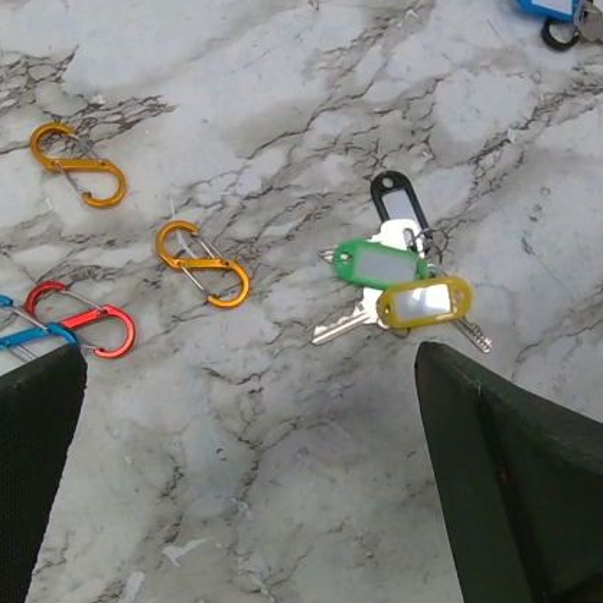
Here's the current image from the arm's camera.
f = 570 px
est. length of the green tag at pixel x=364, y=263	4.7 cm
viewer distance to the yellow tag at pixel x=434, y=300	28.1 cm
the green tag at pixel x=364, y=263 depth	28.0 cm
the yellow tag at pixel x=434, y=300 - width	2.3 cm
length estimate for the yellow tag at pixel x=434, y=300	5.0 cm
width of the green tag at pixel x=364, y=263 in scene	2.1 cm
